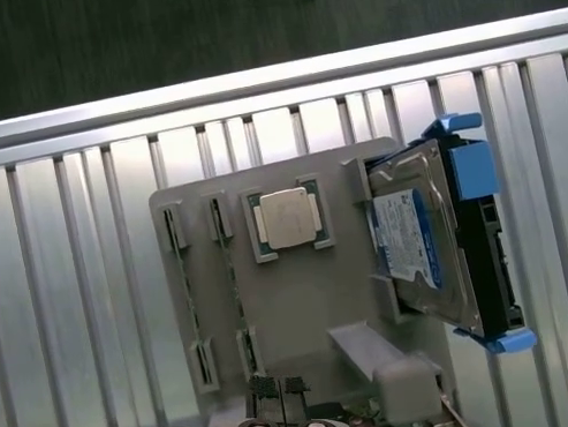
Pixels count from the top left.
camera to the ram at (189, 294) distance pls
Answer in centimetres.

Its depth is about 35.6cm.

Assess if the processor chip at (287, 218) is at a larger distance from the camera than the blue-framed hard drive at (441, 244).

Yes

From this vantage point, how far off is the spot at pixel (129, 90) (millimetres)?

Looks like 1205mm.

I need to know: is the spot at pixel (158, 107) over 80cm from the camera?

No

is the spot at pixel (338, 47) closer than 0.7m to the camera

No

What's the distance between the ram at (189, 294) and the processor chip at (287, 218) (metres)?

The distance is about 0.098m.

